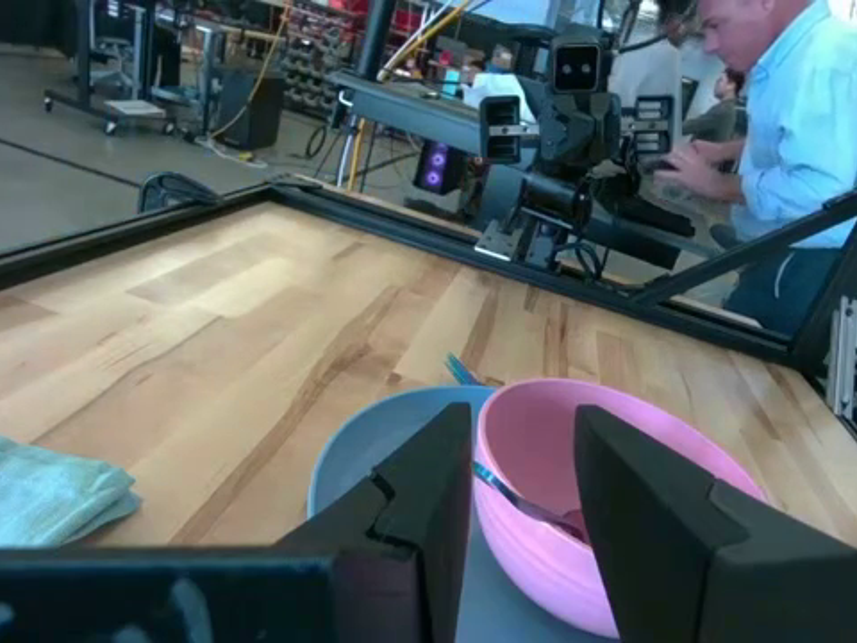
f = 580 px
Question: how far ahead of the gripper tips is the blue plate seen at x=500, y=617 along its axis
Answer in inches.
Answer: Ignoring sideways offset, the blue plate seen at x=500, y=617 is ahead of the fingertips along the gripper's pointing direction by 4.8 in.

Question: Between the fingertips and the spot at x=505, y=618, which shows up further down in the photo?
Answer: In the photo, the spot at x=505, y=618 appears further down.

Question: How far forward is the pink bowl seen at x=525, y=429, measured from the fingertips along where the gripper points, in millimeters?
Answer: The remaining forward travel before the fingers are even with the pink bowl seen at x=525, y=429 is 199 mm.

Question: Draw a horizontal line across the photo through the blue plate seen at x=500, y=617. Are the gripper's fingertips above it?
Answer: Yes.

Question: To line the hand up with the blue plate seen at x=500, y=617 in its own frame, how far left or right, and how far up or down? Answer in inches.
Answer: In the gripper's own frame, pointing the fingers straight at the blue plate seen at x=500, y=617 calls for a shift of 0.1 in to the right and 6.9 in down.

